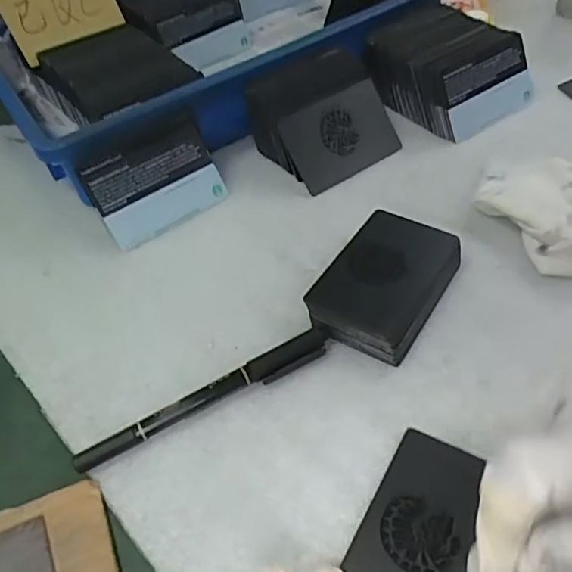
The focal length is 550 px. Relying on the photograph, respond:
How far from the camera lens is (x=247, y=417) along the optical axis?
10.78 inches

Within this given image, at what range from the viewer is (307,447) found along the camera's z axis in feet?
0.857

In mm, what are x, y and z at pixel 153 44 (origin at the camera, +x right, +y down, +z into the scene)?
(-109, -199, 448)

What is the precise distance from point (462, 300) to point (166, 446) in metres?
0.179

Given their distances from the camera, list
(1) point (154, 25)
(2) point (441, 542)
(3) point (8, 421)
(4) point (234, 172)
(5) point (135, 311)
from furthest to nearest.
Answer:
(1) point (154, 25)
(4) point (234, 172)
(5) point (135, 311)
(3) point (8, 421)
(2) point (441, 542)

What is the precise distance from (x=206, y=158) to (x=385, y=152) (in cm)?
13.0

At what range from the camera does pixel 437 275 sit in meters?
0.304

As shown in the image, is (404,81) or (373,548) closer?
(373,548)

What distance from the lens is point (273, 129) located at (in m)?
0.388

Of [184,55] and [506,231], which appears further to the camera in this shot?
[184,55]

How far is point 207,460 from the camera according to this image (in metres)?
0.261

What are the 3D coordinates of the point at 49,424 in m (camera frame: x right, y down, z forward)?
(-0.122, 0.072, 0.282)

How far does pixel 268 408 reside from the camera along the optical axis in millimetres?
275

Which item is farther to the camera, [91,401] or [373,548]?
[91,401]

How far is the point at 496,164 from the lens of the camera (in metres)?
0.361

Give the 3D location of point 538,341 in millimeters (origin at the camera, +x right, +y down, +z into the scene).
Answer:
(133, 29, 287)

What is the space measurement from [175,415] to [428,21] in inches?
13.90

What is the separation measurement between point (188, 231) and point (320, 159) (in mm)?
106

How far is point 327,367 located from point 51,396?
148 millimetres

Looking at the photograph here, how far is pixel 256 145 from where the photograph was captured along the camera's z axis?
1.379 feet

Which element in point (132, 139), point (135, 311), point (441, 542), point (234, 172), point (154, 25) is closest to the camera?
point (441, 542)

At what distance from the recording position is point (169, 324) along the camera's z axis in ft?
1.042

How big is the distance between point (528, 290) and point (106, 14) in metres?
0.405
